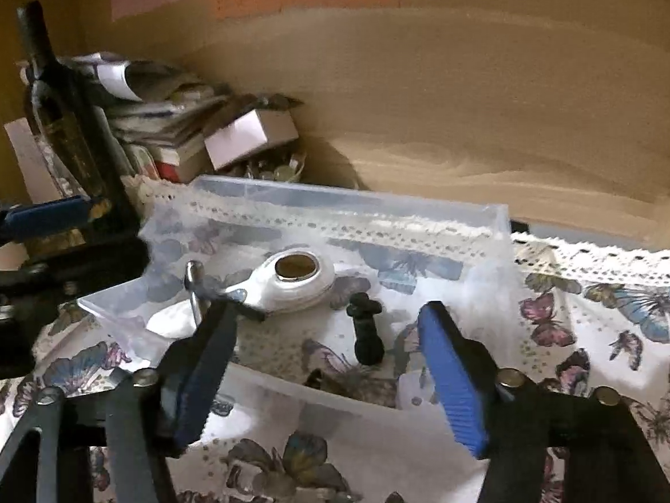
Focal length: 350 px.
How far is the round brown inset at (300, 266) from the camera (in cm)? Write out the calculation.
Actual size ≈ 3.1 cm
Edge pixels: (274, 266), (318, 266)
Size in the image = 318 - 274 = 44 px
Distance = focal length · actual size / size in the image = 350 · 3.1 / 44 = 24.7 cm
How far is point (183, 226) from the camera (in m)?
0.35
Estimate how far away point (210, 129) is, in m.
0.33
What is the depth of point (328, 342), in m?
0.24
